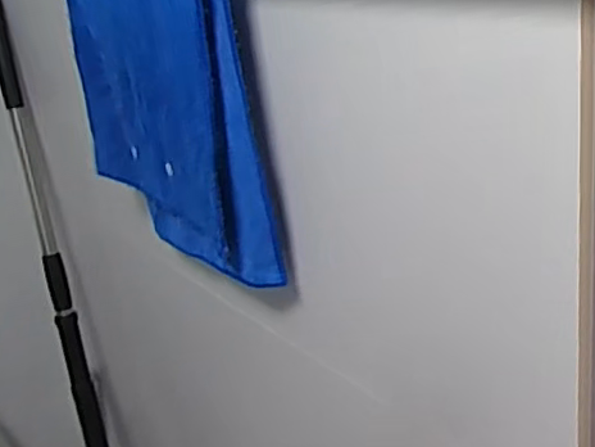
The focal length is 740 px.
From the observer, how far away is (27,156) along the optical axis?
1.023m

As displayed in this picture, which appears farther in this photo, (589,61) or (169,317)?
(169,317)

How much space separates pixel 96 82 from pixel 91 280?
1.472ft

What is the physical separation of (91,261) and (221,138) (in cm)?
59.1

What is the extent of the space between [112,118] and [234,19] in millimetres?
240

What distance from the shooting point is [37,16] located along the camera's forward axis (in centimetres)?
102.5

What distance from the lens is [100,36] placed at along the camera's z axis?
0.670 m

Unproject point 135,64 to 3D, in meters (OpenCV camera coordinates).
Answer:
(-0.138, -0.136, 0.637)

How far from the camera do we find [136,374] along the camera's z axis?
125.9 cm

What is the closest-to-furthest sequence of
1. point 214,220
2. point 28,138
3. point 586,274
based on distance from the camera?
point 586,274, point 214,220, point 28,138

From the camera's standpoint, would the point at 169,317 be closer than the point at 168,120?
No

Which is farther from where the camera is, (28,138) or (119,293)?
(119,293)

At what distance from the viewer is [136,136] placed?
68.5 cm

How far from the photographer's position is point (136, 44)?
61.2 centimetres

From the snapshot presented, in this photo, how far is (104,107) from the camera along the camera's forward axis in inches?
28.97

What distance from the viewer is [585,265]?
38.6cm

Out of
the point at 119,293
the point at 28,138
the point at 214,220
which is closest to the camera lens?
the point at 214,220

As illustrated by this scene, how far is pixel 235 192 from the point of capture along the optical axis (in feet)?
1.940

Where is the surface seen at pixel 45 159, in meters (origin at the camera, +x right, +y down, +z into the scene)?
(-0.347, -0.089, 1.040)

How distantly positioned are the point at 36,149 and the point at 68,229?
122 millimetres

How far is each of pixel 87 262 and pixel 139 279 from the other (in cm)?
9.5

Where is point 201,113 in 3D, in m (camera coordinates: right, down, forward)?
(-0.073, -0.085, 0.576)

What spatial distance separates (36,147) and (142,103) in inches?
17.05
